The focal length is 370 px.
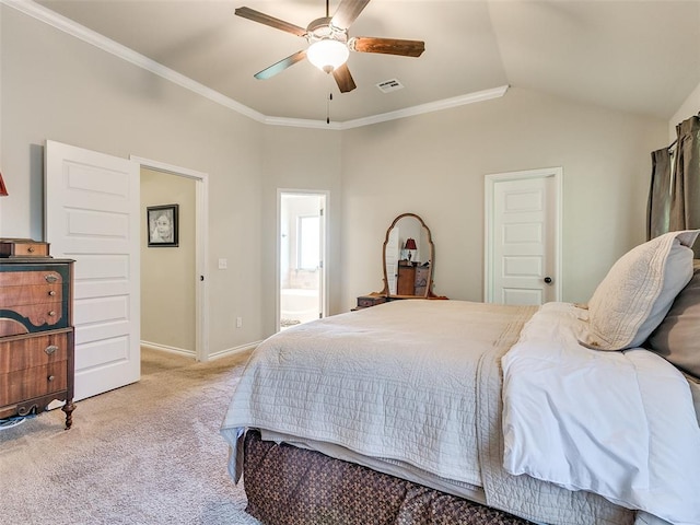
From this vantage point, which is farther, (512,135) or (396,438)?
(512,135)

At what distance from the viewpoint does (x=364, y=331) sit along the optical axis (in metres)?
1.63

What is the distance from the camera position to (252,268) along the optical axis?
15.0 ft

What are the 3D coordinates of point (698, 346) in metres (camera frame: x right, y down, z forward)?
(1.02, 0.24, 1.07)

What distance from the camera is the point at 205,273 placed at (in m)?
3.99

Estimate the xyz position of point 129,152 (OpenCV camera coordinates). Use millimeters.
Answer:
(-1968, -981, 3268)

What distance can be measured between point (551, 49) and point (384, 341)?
2.72 metres

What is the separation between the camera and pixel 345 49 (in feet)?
7.45

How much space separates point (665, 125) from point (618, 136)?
12.8 inches

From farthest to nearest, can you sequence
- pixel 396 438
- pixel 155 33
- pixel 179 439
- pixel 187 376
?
pixel 187 376, pixel 155 33, pixel 179 439, pixel 396 438

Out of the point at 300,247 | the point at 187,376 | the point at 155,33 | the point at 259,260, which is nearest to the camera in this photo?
the point at 155,33

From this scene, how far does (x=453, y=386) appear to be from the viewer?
1.14m

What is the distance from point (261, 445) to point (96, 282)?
2.32m

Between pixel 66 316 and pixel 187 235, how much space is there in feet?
6.42

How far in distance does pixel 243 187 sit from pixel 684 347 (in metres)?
4.23

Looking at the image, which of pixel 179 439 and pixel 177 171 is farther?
pixel 177 171

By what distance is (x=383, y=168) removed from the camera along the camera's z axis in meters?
4.61

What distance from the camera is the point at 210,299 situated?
4.05m

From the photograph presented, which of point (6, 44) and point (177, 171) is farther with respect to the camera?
point (177, 171)

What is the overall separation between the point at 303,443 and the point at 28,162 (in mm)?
2843

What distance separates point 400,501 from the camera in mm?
1219

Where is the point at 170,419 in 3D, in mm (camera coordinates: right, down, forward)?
(-1258, 1097, 2559)

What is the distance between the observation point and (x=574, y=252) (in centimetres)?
353
